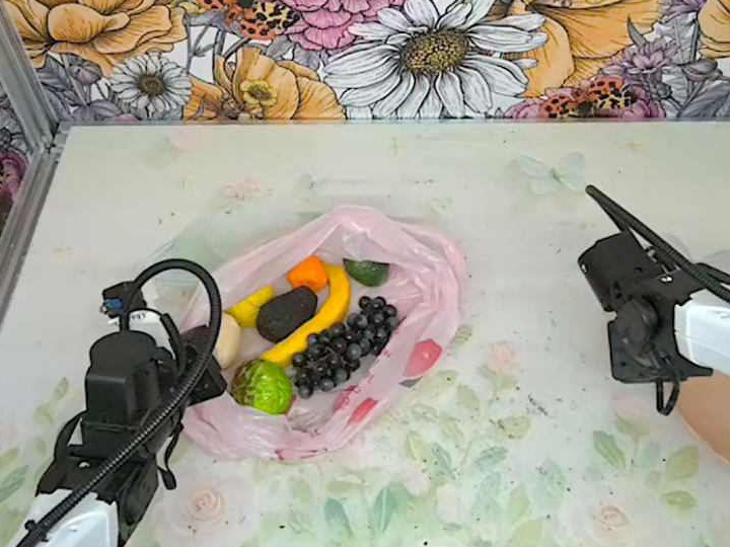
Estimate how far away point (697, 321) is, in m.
0.63
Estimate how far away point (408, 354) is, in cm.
90.9
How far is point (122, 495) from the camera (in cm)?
61.5
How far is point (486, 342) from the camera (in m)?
0.99
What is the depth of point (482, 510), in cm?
85.6
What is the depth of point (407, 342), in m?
0.93
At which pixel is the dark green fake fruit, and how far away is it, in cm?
(372, 274), 101.1 cm
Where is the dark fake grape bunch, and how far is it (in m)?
(327, 359), 0.930 m
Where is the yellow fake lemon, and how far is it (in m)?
(245, 312), 0.964 m
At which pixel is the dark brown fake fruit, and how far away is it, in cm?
(283, 313), 96.5 cm
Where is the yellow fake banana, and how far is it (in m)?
(341, 287), 1.012 m
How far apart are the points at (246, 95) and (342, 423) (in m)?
0.59
